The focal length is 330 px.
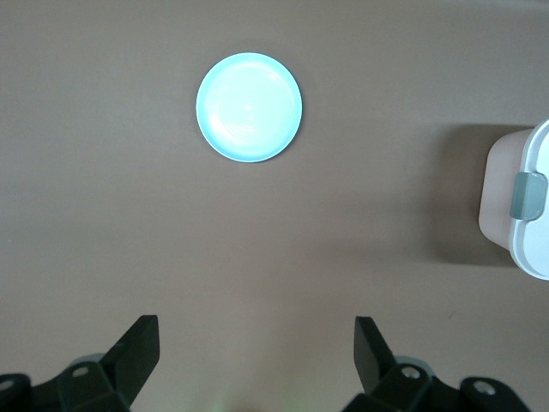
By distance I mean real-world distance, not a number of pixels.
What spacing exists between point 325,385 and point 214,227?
1.293ft

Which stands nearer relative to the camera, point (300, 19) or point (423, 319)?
point (300, 19)

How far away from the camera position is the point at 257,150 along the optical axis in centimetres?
59.7

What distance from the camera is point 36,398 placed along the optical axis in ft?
0.327

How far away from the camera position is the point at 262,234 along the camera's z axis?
0.630 m

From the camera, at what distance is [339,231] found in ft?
2.047

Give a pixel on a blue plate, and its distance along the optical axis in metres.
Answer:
(250, 106), 0.584 metres

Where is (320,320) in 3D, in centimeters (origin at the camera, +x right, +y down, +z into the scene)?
(8.5, 21.8, 65.4)

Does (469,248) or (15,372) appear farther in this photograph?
(15,372)

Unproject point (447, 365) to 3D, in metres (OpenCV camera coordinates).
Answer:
(0.341, 0.311, 0.660)

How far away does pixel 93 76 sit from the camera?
59.4 centimetres

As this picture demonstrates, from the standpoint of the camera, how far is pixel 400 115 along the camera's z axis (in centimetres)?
58.7

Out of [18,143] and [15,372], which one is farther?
[15,372]

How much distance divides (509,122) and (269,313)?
561 mm

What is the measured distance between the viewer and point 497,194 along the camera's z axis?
1.754 feet

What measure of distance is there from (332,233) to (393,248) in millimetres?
118

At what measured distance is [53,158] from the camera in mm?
620

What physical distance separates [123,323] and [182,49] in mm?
539
